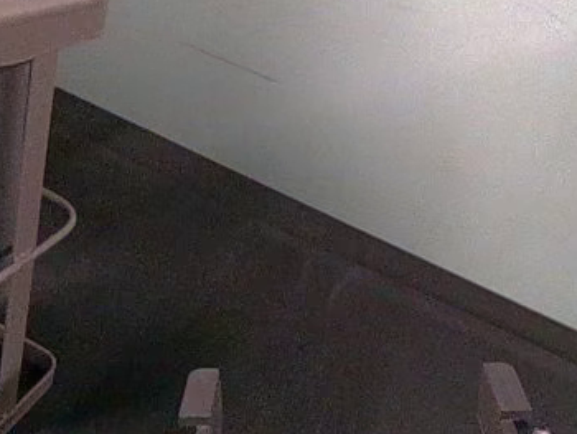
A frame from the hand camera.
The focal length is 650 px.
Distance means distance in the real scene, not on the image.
How far are the point at [531, 58] and the point at [234, 94] from each other?
=> About 34.5 centimeters
The point at [368, 246] and the point at [236, 416]: distance?
=> About 16.4 centimeters
Is the point at [236, 416] less than 20 centimeters from the camera? Yes or no?
=> No
Let me know how far beyond the point at [201, 395] the point at [368, 246] sits along the viewing direction.
=> About 26.8 centimeters
Which one is closer up, the point at [234, 94] or the point at [203, 164]?
=> The point at [203, 164]
